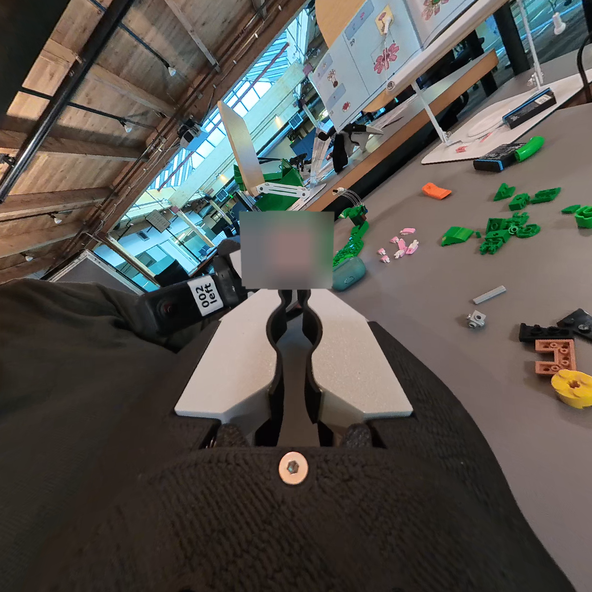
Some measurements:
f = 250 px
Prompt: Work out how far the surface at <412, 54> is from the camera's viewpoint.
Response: about 0.411 meters

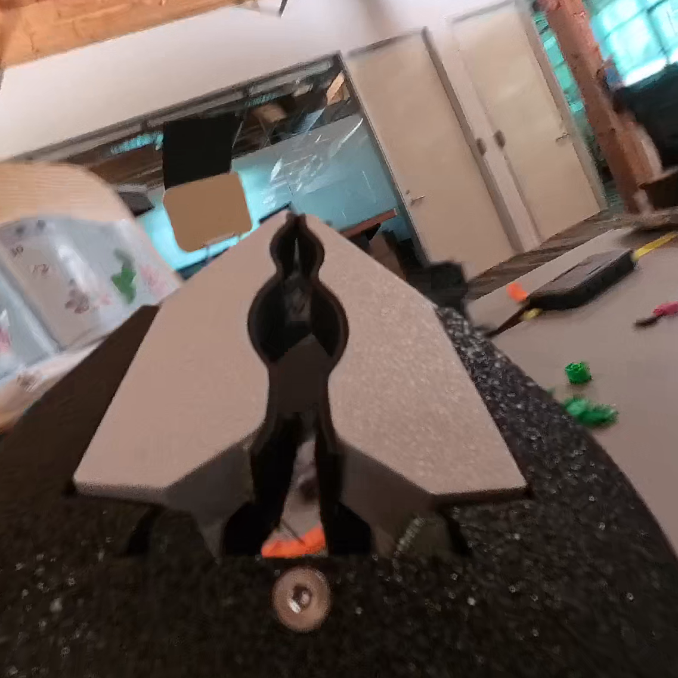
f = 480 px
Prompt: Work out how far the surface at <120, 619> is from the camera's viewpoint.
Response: about 0.051 meters

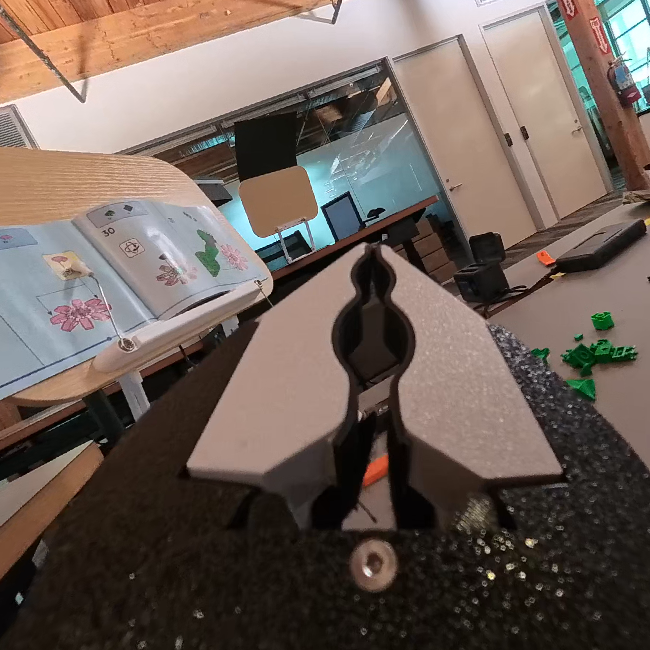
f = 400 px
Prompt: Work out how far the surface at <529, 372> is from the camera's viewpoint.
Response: about 0.079 meters

